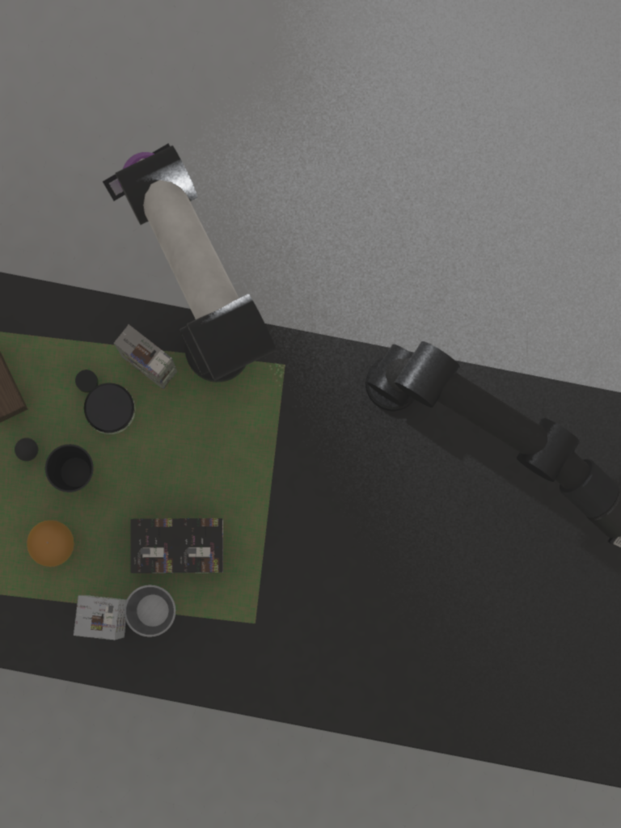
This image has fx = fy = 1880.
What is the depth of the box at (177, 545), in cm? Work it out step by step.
Actual size ≈ 15.3 cm
Edge pixels: (130, 545), (222, 545)
Size in the image = 222 - 130 = 92 px
Depth = focal length * actual size / size in the image = 1880 * 15.3 / 92 = 312.7 cm
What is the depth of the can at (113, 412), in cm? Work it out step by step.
Actual size ≈ 8.6 cm
Edge pixels: (91, 390), (127, 426)
Size in the image = sqrt((127 - 91)^2 + (426 - 390)^2) = 51 px
Depth = focal length * actual size / size in the image = 1880 * 8.6 / 51 = 317.0 cm
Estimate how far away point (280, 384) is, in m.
3.211
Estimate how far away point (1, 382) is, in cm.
314.8
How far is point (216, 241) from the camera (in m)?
4.043
